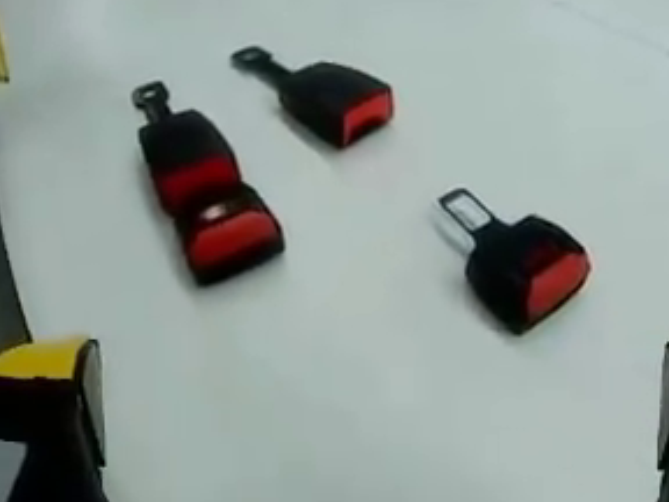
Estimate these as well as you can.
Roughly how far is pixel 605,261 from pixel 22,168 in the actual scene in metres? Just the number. 0.410
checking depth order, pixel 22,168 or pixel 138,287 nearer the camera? pixel 138,287
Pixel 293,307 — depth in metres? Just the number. 0.251
